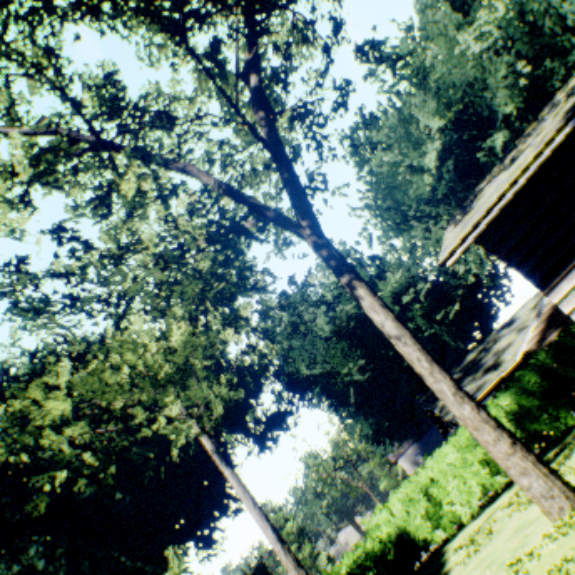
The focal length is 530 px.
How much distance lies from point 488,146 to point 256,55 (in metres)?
17.2

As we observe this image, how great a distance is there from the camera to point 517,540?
12.5 metres

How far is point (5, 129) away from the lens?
1498 cm

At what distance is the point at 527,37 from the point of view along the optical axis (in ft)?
90.1

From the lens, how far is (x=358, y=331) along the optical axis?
5532 cm

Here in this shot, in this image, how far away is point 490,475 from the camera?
21.6 meters

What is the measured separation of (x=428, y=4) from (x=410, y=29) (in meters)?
2.27

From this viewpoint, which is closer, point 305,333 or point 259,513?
point 259,513

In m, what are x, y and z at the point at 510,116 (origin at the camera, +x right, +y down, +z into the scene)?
(11.64, -8.93, 27.56)

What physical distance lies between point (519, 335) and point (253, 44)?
20643mm

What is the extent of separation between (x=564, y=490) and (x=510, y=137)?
21449 millimetres

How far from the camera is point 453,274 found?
59.0 meters

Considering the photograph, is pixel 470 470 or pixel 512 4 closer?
pixel 470 470

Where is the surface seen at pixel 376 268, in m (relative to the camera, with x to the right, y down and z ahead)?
(9.36, -2.03, 55.39)

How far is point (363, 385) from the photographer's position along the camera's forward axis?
57.5m

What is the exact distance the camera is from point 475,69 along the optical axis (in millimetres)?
29384

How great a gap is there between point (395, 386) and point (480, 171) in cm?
3171

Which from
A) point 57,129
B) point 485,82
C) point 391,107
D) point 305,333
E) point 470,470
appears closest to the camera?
point 57,129

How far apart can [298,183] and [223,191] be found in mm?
2100

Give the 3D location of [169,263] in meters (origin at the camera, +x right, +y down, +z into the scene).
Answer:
(-2.98, -0.63, 13.68)

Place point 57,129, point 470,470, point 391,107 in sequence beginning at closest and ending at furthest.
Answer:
point 57,129 → point 470,470 → point 391,107

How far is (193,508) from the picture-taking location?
4486cm

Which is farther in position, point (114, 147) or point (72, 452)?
point (72, 452)
